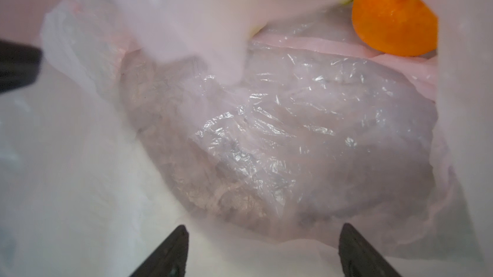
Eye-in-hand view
Q1. Do you need to move left to be aligned with the plastic bag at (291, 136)? Return a boolean.
A1. False

Q2. For alignment with the orange tangerine, what lateral step should the arm take? Tell me briefly.
A2. Looks like 73 millimeters to the right.

Q3. How far must I push the gripper forward so the fingertips line up with the plastic bag? Tell me briefly.
A3. Something like 69 millimeters.

Q4. Along the approach axis, how far is the orange tangerine ahead of the jaws? Tell me briefly.
A4. That'd be 65 millimeters.

